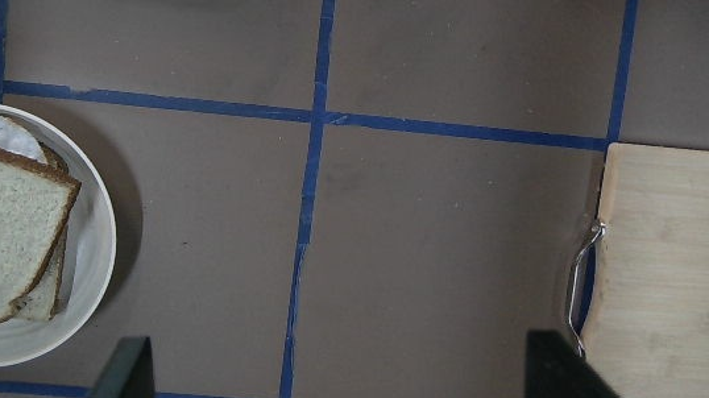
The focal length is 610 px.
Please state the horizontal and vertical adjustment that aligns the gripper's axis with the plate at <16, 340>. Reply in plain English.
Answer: The alignment correction needed for the plate at <16, 340> in the end effector's frame is 22.3 centimetres left and 14.0 centimetres down.
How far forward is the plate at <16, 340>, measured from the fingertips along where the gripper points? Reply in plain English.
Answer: Depth-wise, along the approach, the plate at <16, 340> lies in front of the fingers by 29.6 centimetres.
